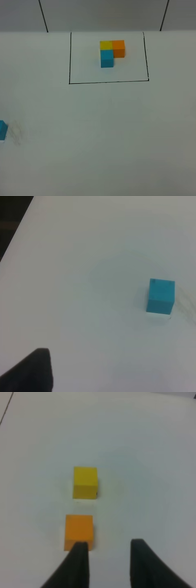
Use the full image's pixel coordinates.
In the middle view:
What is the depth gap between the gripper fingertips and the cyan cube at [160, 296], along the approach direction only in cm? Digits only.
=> 19.6
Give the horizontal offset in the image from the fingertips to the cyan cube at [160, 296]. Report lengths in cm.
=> 5.4 to the right
